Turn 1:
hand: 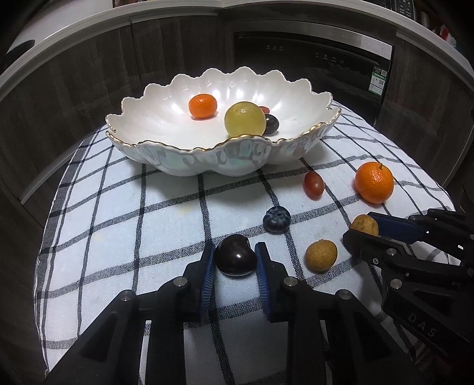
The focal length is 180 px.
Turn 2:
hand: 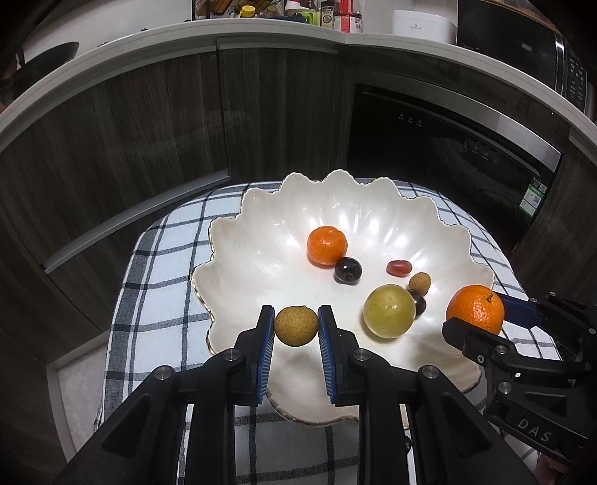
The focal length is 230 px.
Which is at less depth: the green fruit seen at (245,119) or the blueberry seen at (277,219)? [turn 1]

the blueberry

